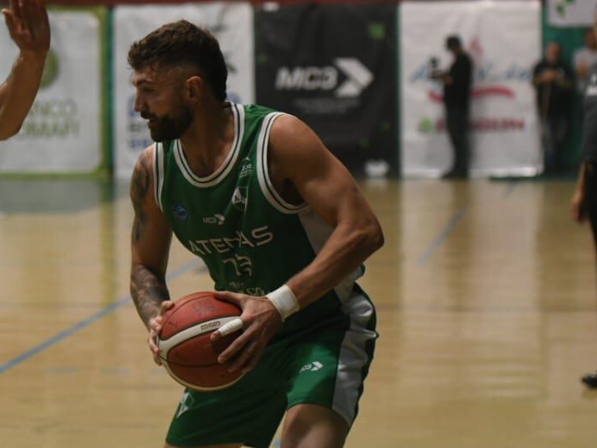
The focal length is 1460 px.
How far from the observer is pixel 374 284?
1130 centimetres

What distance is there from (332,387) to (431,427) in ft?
9.57

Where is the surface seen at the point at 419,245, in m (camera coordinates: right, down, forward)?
(1.11, 0.20, 13.52)

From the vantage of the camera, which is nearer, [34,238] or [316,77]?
[34,238]

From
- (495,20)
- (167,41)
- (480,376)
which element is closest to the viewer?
(167,41)

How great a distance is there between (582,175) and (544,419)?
1.33 meters

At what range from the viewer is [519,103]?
21.2 m

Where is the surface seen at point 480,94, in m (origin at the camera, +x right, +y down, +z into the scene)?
(2.64, -1.87, 21.26)

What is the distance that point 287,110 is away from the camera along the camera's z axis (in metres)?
21.8

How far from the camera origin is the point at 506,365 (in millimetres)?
8343

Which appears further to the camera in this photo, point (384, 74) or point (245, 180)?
point (384, 74)

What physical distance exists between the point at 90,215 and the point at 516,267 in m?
6.05

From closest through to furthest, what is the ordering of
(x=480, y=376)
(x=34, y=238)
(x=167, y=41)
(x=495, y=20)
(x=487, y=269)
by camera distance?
1. (x=167, y=41)
2. (x=480, y=376)
3. (x=487, y=269)
4. (x=34, y=238)
5. (x=495, y=20)

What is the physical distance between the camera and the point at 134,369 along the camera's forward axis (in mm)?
8287

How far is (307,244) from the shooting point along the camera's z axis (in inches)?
169

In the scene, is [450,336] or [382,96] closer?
[450,336]

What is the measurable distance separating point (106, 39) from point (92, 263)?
976 cm

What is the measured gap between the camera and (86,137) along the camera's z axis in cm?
2199

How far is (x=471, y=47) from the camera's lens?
69.5ft

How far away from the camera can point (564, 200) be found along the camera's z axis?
57.2 feet

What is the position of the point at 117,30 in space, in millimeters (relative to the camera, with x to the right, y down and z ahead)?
(-2710, -2896, 21649)

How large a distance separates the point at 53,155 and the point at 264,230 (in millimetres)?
18218

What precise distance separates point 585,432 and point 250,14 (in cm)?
1544
